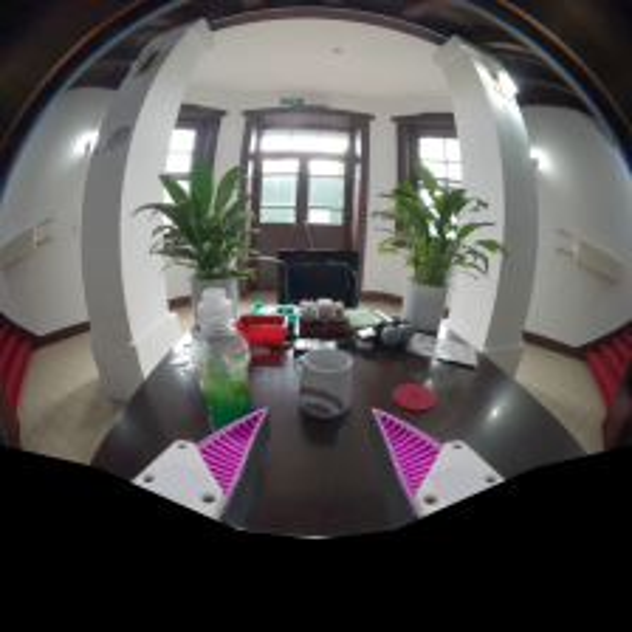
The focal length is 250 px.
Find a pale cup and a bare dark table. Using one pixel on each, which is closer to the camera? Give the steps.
Pale cup: at (328, 382), depth ≈ 37.6 cm
Bare dark table: at (325, 486), depth ≈ 26.2 cm
Compare the depths: 26.2 < 37.6
Closer to the camera: bare dark table
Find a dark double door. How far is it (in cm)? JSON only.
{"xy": [303, 193], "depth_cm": 360.5}
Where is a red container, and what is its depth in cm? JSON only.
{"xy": [266, 331], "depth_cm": 62.2}
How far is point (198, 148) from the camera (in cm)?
287.5
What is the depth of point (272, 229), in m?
3.848
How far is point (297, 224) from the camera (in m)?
3.802
